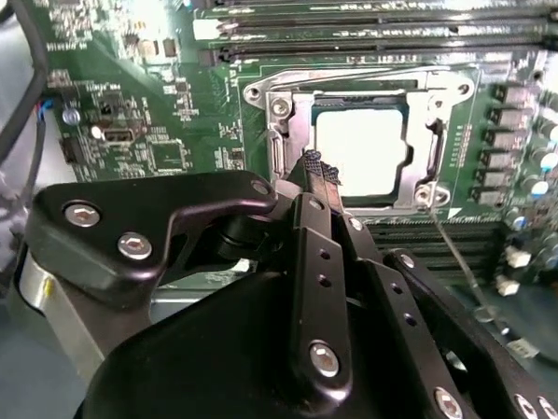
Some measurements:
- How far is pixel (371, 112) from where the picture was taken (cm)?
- Maybe 16.2 centimetres.
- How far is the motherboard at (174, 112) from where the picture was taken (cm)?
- Maybe 17.3 centimetres.
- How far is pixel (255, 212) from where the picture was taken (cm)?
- Maybe 10.7 centimetres.
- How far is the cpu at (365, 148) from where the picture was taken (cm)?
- Maybe 17.1 centimetres.
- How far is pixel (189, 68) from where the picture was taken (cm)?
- Maybe 16.3 centimetres.
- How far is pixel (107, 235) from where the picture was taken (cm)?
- Maybe 7.1 centimetres.
